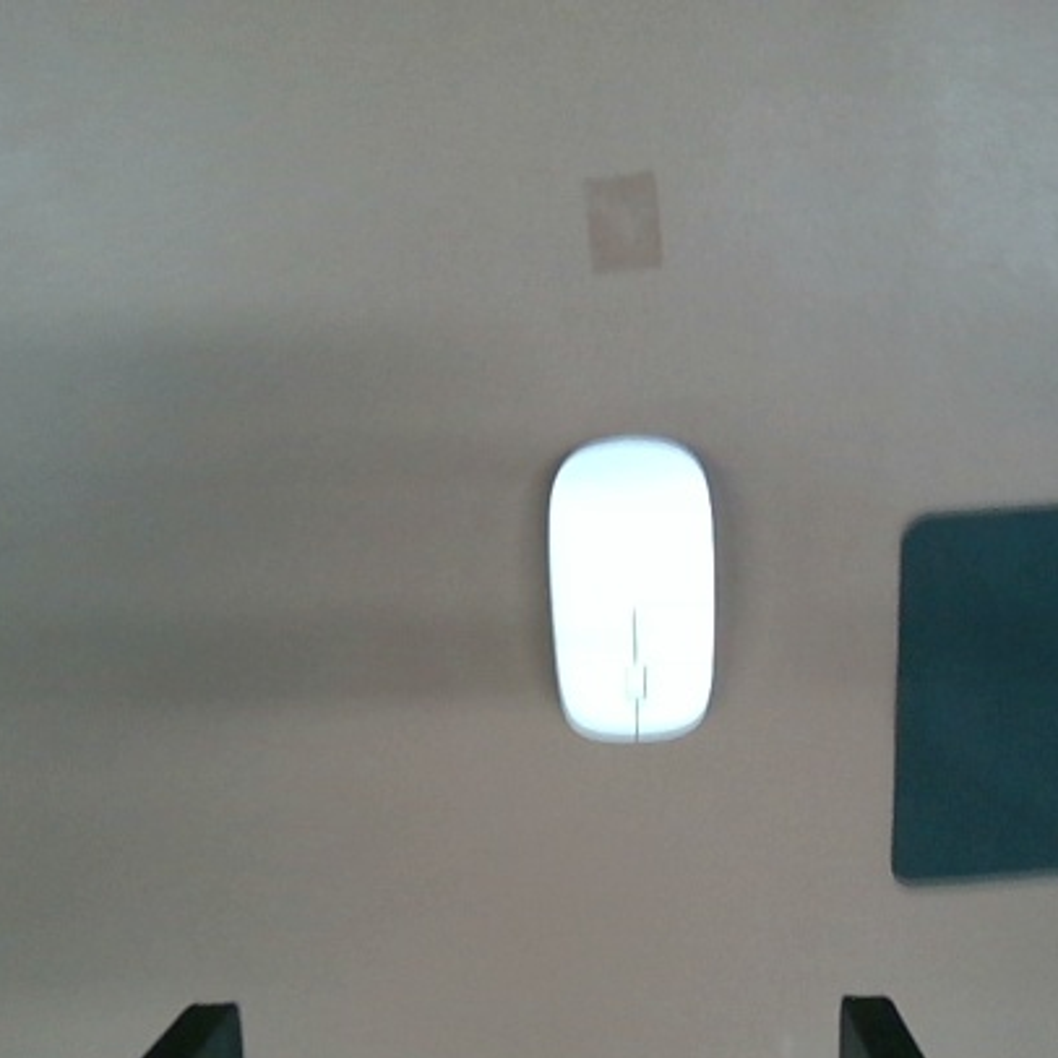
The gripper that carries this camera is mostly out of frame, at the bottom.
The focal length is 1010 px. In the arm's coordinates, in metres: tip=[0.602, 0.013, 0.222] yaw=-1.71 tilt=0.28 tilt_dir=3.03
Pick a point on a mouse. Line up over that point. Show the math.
Mouse: at (631, 587)
Spot straight below the gripper: (575, 592)
Gap right in the image ≈ 0.021 m
Gap up in the image ≈ 0.002 m
Image right, in the arm's axes = (cos(yaw), sin(yaw)) = (cos(-1.71), sin(-1.71)) = (-0.139, -0.990)
Image up, in the arm's axes = (-sin(yaw), cos(yaw)) = (0.990, -0.139)
Move = gap right · image right + gap up · image up = 0.021 · (-0.139, -0.990) + 0.002 · (0.990, -0.139) = (-0.001, -0.021) m
New position = tip + move = (0.602, 0.013) + (-0.001, -0.021) = (0.601, -0.008) m
Length of the move = √((-0.001)² + (-0.021)²) = 0.021 m
Lined up to begin with (within 0.02 m)? 0.021 ≥ 0.02, so no
